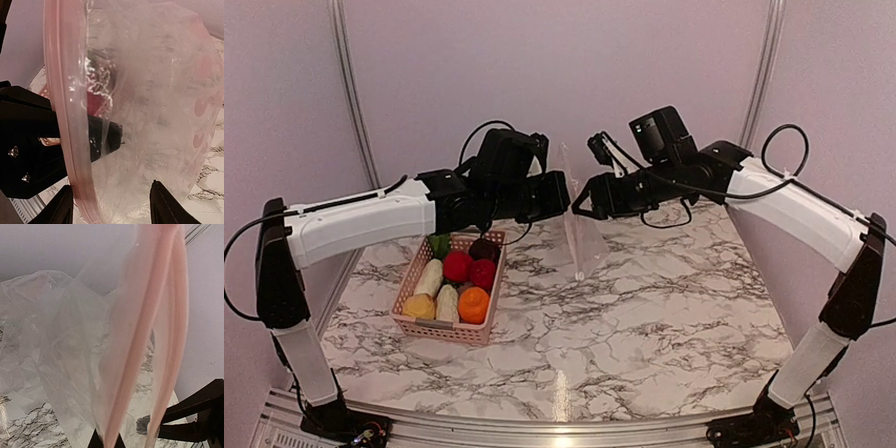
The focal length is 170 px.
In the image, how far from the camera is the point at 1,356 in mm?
310

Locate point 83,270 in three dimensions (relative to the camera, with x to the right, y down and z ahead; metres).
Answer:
(-0.096, -0.224, 0.540)

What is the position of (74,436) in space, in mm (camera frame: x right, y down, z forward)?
(-79, 215, 310)

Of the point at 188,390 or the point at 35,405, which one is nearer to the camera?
the point at 35,405

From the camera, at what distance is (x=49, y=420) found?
0.306 metres

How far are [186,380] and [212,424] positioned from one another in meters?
0.549

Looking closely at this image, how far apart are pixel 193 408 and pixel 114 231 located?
501 millimetres

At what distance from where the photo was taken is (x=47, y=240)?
37.9 cm

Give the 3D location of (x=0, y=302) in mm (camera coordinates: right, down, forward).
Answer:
(-286, -87, 361)

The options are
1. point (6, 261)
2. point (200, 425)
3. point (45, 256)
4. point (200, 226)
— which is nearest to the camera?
point (200, 425)

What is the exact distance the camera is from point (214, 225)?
0.474 metres

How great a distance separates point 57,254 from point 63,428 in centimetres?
45.9

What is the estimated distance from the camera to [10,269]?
0.398 meters

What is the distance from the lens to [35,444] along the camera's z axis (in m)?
0.260

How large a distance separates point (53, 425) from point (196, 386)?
1.767ft

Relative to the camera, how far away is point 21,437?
0.827 feet

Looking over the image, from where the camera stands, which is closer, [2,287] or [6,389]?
[6,389]

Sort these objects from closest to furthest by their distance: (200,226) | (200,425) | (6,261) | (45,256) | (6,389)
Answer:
(200,425) → (6,389) → (6,261) → (45,256) → (200,226)

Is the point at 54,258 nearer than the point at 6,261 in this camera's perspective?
No

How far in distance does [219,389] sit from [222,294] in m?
0.525

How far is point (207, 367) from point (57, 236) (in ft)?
2.161

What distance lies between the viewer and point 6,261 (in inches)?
14.45

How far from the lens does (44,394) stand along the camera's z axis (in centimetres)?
32.8
